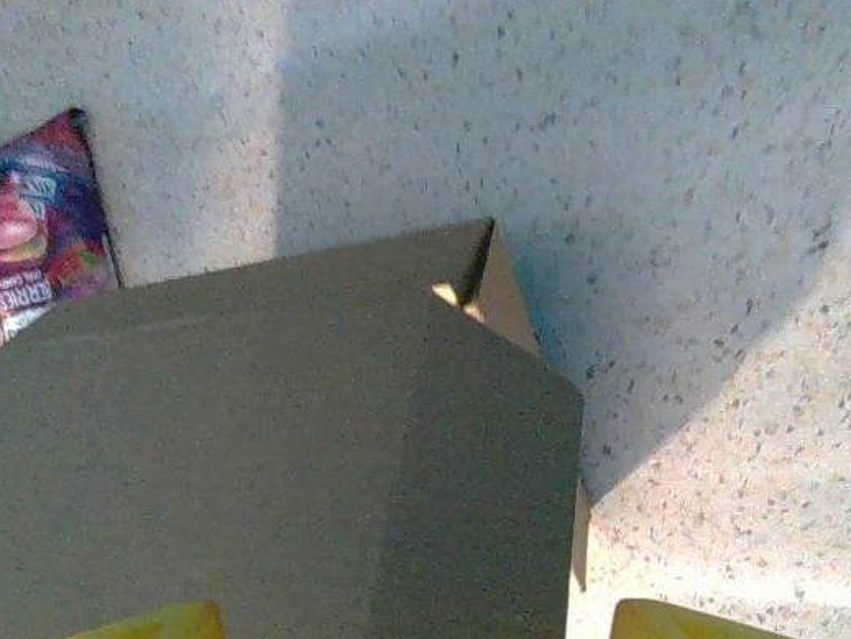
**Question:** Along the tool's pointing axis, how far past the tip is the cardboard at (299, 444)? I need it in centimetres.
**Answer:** That'd be 6.1 cm.

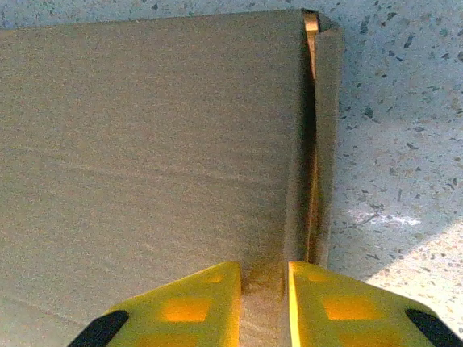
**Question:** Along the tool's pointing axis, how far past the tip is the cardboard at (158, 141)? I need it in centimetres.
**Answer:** That'd be 2.9 cm.

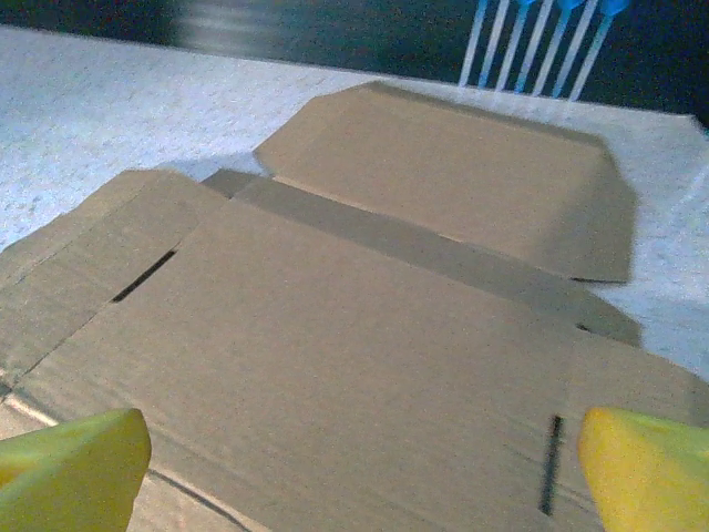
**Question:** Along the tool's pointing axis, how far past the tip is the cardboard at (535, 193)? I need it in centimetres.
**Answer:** That'd be 23.2 cm.

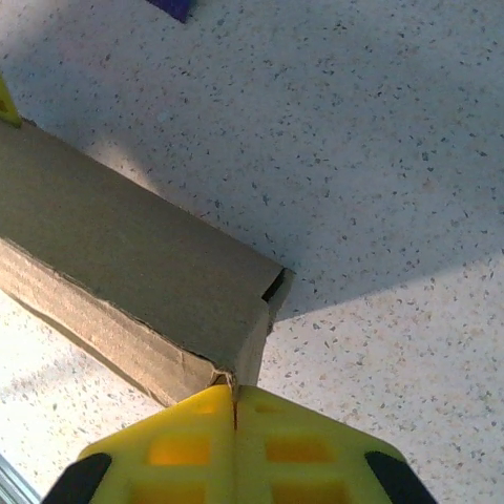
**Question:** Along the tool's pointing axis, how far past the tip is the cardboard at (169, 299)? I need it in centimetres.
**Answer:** That'd be 3.5 cm.

